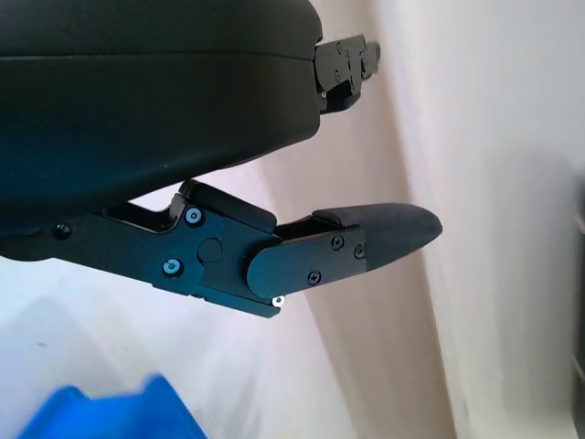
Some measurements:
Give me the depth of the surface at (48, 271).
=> 19.4 cm.
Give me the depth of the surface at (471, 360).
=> 62.0 cm.
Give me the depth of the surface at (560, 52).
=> 39.8 cm.
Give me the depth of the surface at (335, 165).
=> 49.7 cm.
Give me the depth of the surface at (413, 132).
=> 46.3 cm.
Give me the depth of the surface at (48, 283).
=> 19.3 cm.
